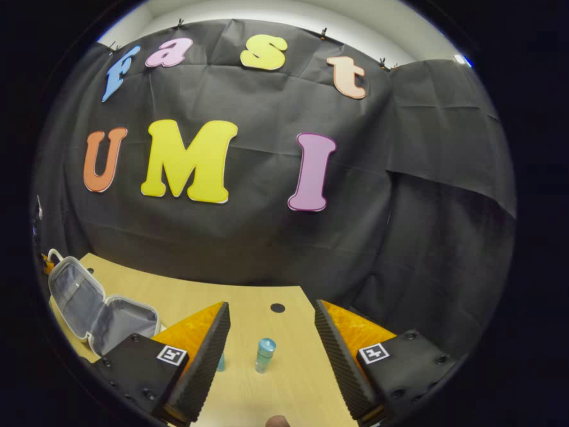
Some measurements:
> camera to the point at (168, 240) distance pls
Roughly 27.0 in.
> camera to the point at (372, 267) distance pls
Roughly 38.3 in.
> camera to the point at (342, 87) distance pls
Roughly 29.3 in.
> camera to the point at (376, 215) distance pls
Roughly 35.2 in.
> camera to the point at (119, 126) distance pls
Roughly 21.6 in.
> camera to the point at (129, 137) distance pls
Roughly 22.6 in.
